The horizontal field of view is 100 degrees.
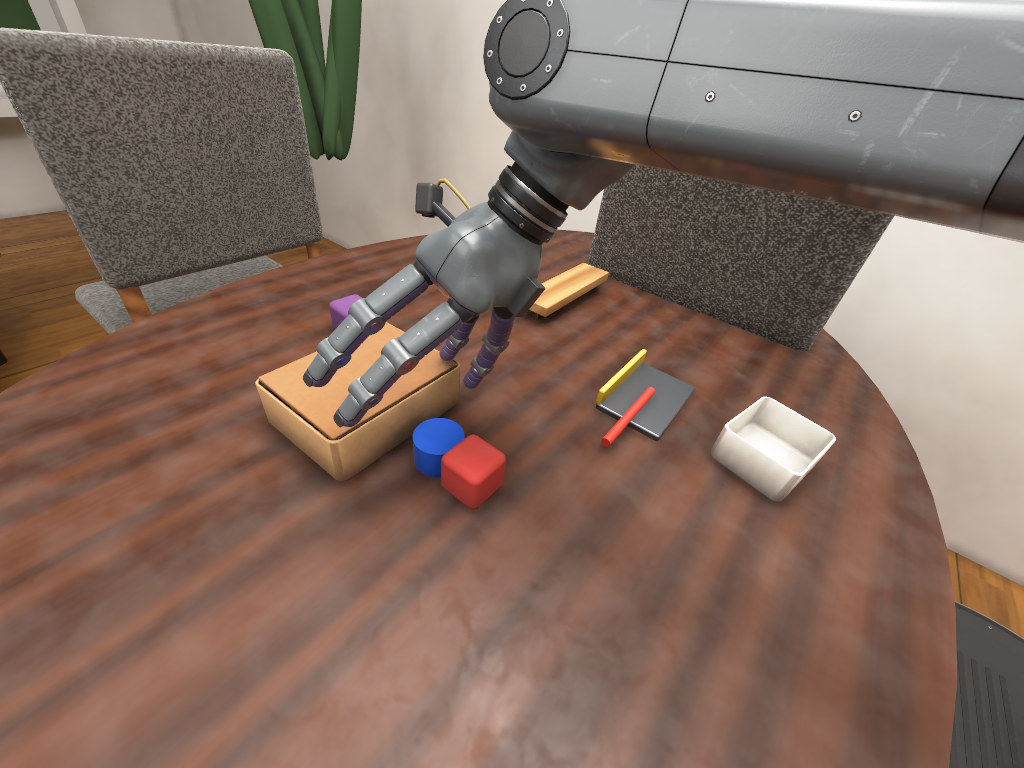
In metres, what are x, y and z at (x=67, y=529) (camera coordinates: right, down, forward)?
(-0.386, 0.126, 0.373)

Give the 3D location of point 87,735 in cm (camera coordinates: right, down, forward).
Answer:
(-26.8, 22.2, 27.2)

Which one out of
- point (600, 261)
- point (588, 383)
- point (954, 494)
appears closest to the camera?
point (588, 383)

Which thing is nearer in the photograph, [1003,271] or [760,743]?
[760,743]

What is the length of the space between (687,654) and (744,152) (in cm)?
35.8

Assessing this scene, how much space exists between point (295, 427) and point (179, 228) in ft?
2.307

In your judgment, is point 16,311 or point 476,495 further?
point 16,311

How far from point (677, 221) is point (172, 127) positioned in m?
0.934

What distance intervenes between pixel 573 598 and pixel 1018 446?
153.6 cm

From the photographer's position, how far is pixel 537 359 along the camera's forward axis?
0.646 metres

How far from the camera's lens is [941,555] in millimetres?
449

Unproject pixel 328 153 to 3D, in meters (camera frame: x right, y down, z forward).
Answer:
(-0.655, -0.823, 1.533)

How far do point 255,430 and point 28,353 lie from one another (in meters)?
1.960

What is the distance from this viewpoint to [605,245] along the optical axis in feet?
2.932

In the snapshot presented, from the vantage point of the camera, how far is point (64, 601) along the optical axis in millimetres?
329

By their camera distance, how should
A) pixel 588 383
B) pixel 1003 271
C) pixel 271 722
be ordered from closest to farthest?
pixel 271 722, pixel 588 383, pixel 1003 271

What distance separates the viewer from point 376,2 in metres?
1.788

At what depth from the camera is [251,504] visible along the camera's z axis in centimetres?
40.9

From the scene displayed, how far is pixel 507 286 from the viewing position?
0.332 metres

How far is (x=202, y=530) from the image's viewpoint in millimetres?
385

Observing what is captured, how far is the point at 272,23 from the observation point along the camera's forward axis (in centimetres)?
124.2

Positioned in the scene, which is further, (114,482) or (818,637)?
(114,482)

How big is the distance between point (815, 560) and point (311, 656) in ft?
1.522
